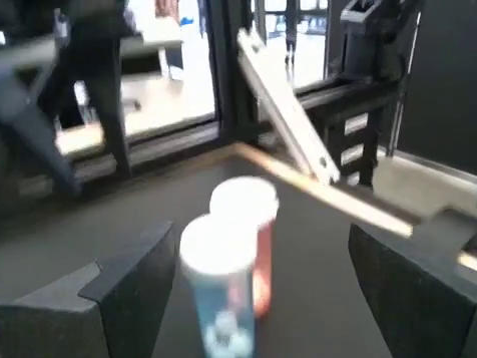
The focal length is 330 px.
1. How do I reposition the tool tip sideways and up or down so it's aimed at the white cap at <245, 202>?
Left by 0.4 cm, up by 0.2 cm
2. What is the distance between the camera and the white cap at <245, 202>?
Approximately 13.4 cm
